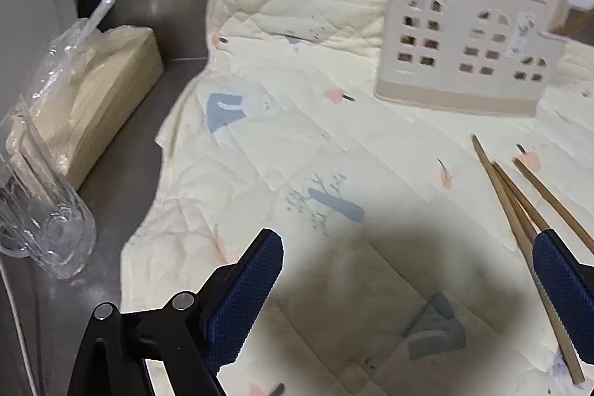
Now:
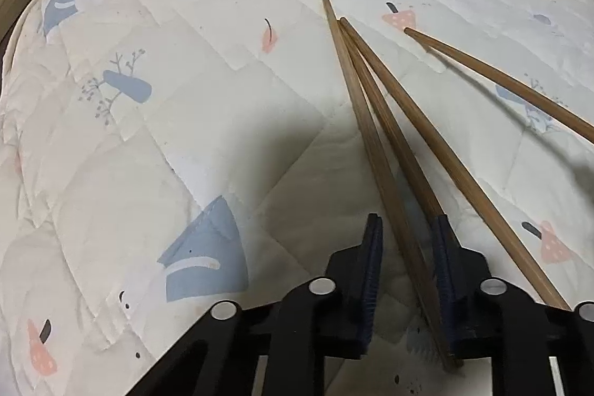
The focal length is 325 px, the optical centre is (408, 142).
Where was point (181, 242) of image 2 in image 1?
[414, 321]
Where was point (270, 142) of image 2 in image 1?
[467, 256]
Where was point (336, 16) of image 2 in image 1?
[490, 161]
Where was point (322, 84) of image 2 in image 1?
[490, 215]
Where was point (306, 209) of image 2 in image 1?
[495, 298]
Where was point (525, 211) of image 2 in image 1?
out of view
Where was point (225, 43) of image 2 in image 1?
[414, 178]
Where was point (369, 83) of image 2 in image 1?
[523, 217]
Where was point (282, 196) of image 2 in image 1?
[480, 291]
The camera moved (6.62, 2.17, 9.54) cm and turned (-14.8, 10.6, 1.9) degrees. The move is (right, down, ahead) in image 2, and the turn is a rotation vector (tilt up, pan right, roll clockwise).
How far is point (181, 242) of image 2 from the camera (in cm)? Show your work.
Same point in image 1: (414, 321)
Lens distortion: too large to triangulate
Depth ≈ 10.5 cm
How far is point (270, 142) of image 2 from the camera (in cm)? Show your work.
Same point in image 1: (467, 256)
Lens distortion: too large to triangulate
Depth ≈ 14.4 cm
